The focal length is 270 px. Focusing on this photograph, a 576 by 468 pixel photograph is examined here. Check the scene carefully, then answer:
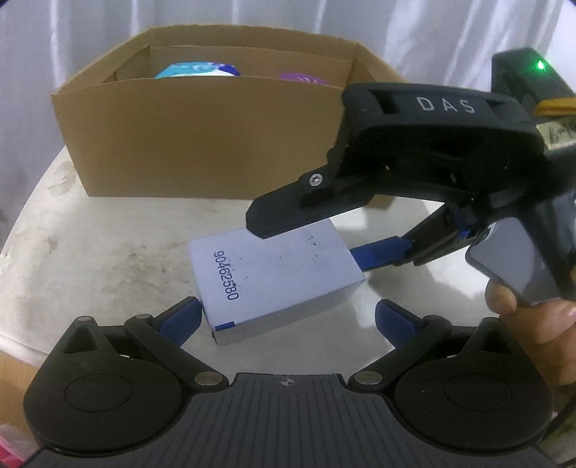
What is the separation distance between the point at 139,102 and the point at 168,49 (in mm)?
174

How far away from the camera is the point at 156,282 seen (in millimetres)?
164

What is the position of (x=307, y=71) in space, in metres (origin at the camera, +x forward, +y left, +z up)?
(0.298, -0.021, 0.213)

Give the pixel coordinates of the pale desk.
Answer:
(90,259)

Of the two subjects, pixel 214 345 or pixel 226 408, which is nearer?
pixel 226 408

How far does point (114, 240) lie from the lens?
0.576 ft

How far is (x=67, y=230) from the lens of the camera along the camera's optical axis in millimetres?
171

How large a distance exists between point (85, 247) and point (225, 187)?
0.13 m

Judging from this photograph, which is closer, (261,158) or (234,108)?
(234,108)

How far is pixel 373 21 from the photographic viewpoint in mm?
357

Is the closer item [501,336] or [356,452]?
[356,452]

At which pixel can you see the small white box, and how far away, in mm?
(273,277), 155 mm

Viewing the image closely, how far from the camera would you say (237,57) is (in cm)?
26.8

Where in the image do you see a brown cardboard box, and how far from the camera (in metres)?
(202, 136), 0.169 metres

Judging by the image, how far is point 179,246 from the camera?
184mm

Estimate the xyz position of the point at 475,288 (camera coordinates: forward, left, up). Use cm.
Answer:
(19.8, -16.5, -4.6)

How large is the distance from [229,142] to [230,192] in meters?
0.05

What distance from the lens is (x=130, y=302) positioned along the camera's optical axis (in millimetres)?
151

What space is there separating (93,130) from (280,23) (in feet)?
1.19

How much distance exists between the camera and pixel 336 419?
4.7 centimetres
